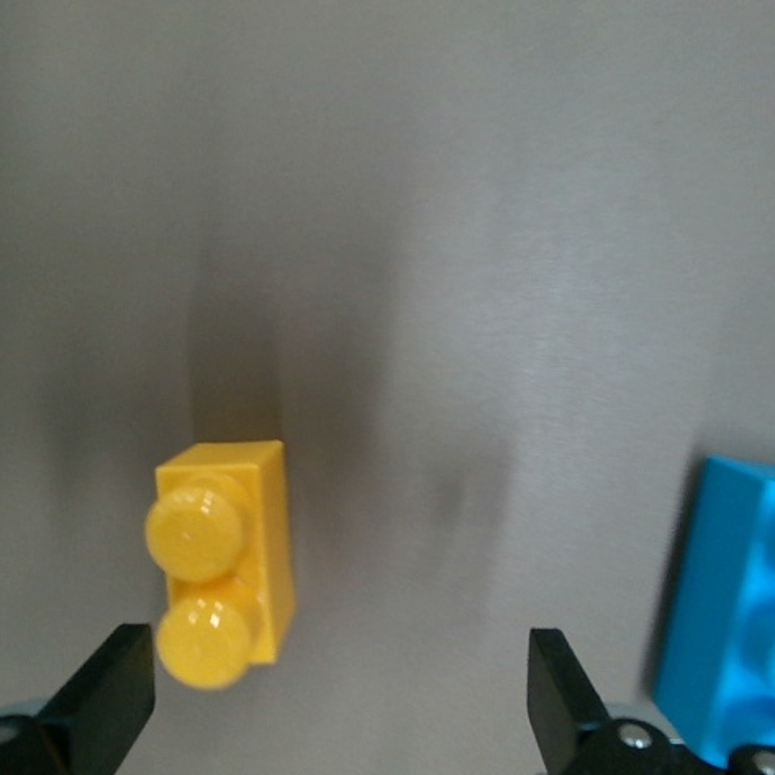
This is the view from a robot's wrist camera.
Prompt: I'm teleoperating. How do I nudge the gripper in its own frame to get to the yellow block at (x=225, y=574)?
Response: In gripper coordinates, the offset from the fingertips to the yellow block at (x=225, y=574) is 3.3 centimetres to the left, 1.3 centimetres up and 1.1 centimetres forward.

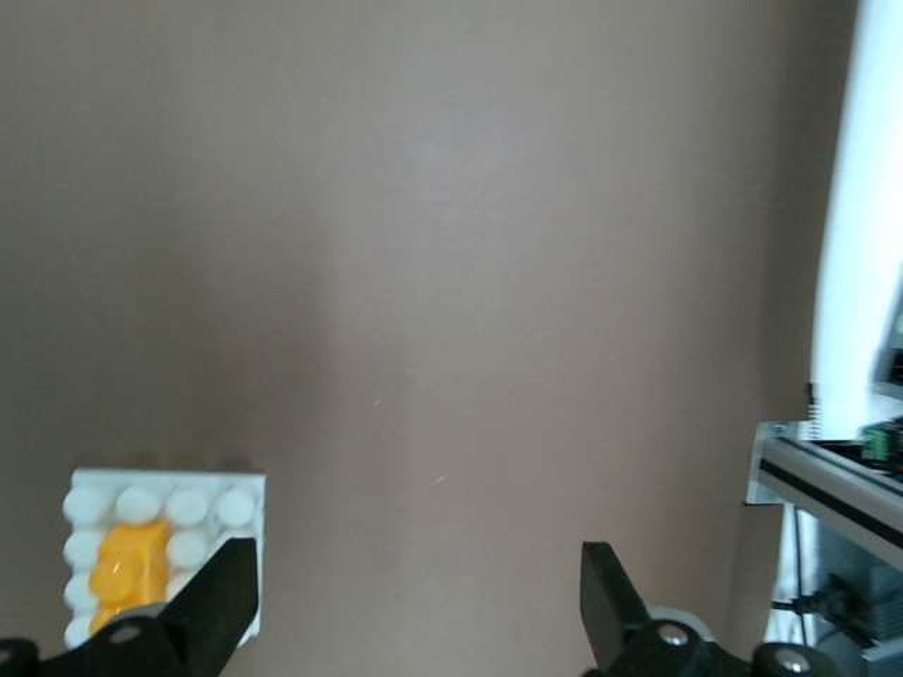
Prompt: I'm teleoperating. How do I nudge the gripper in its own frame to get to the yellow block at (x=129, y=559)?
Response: In gripper coordinates, the offset from the fingertips to the yellow block at (x=129, y=559) is 19.6 centimetres to the left, 8.9 centimetres down and 17.1 centimetres forward.

